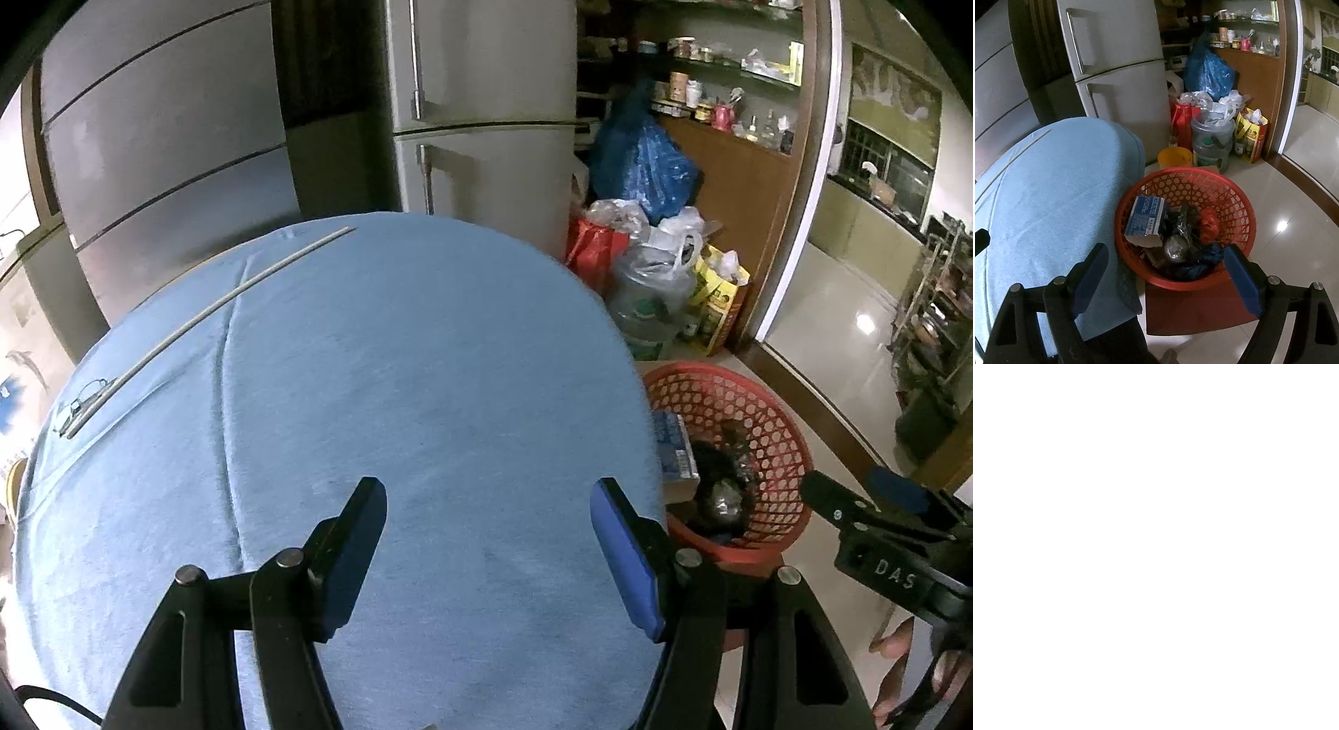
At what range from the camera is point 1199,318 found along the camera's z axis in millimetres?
248

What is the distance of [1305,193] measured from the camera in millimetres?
885

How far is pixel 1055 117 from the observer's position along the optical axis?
1273 mm

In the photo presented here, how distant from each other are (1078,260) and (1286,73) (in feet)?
4.207

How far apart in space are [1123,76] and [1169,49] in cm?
68.4

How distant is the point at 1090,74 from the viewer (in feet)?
2.333

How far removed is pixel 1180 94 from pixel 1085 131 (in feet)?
3.072

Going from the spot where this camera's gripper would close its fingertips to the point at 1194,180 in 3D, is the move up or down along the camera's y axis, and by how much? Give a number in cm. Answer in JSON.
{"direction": "up", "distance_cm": 5.1}

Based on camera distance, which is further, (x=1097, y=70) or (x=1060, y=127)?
(x=1097, y=70)

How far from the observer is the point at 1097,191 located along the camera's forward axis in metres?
0.276

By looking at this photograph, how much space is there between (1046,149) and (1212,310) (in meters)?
0.613

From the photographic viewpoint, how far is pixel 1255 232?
0.771 ft

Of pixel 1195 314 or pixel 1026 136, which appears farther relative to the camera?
pixel 1026 136

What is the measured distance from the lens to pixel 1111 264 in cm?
22.1

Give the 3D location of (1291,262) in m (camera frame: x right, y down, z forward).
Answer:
(0.689, 0.395, 0.609)

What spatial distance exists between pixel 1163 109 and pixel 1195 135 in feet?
0.904

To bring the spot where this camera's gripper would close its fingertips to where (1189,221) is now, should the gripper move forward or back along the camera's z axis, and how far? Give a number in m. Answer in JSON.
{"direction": "forward", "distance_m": 0.143}

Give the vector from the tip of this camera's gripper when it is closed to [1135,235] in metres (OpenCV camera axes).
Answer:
(-0.043, 0.041, 0.146)

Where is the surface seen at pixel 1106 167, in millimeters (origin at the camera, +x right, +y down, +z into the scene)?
(-98, -30, 320)

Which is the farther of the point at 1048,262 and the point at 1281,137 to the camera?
the point at 1281,137

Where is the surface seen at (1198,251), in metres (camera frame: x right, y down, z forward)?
(0.064, 0.109, 0.248)

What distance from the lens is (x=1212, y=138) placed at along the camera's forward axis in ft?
2.996

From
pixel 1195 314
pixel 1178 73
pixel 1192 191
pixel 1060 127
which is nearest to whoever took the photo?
pixel 1195 314

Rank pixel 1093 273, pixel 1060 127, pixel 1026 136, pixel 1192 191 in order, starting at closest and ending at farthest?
pixel 1093 273, pixel 1192 191, pixel 1060 127, pixel 1026 136

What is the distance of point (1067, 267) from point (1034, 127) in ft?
2.729

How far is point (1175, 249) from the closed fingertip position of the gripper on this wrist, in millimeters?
130

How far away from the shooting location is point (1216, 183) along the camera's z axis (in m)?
0.341
